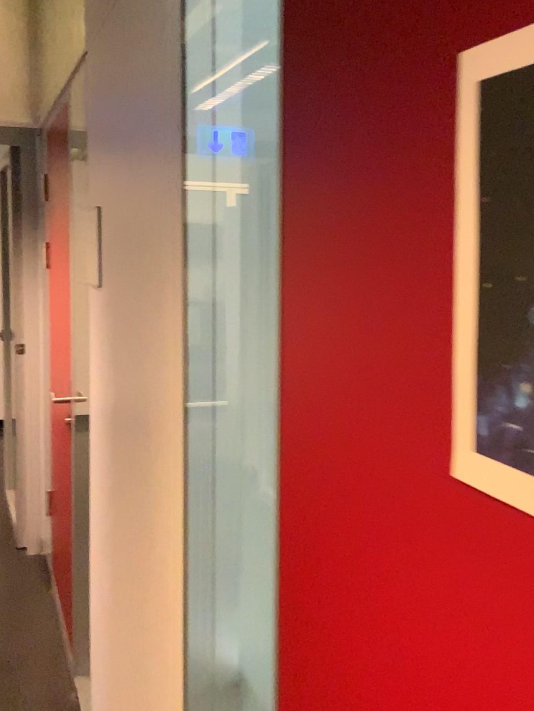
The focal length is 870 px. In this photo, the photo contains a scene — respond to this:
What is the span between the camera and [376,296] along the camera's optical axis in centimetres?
69

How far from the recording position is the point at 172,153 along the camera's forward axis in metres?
1.59

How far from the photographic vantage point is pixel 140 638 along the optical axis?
198cm

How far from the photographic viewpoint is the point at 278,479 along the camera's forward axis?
2.98 ft

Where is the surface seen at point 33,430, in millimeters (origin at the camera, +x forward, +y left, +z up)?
(4336, 1146, -368)

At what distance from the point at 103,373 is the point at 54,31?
2.87 metres

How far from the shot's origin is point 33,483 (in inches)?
172

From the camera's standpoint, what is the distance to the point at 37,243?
4.22m

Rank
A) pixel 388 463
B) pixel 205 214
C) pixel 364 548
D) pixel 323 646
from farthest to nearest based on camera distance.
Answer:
pixel 205 214
pixel 323 646
pixel 364 548
pixel 388 463

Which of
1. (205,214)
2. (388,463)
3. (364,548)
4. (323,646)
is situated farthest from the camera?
(205,214)

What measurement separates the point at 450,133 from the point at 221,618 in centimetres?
102

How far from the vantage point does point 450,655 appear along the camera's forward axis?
0.60 m

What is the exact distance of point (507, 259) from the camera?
1.68 ft

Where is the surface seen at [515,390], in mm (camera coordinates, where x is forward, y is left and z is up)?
(511, -147, -20)

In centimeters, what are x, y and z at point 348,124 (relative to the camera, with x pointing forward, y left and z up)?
(73, -7, 20)

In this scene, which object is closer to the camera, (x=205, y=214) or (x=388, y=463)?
(x=388, y=463)

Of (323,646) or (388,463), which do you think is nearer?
(388,463)

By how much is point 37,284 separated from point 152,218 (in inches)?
110

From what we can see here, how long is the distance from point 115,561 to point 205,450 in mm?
760

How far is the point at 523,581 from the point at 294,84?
0.53m

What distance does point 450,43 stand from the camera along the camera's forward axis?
0.57 metres

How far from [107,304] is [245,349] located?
1.91ft
